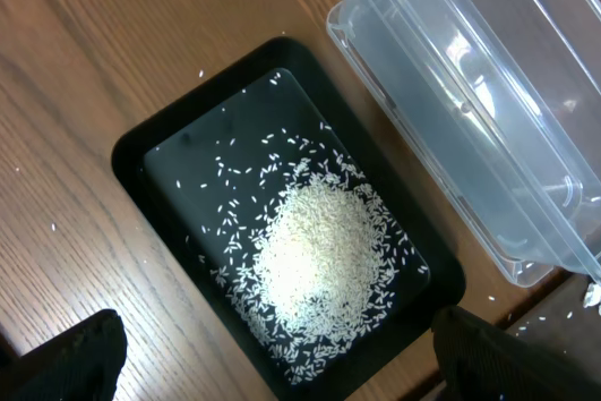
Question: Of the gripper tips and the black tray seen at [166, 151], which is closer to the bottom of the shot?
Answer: the gripper tips

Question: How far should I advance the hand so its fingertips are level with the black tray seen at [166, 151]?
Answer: 0.235 m

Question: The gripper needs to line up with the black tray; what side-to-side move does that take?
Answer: left 0.096 m

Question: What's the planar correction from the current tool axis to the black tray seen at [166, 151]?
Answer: left 0.096 m; down 0.032 m

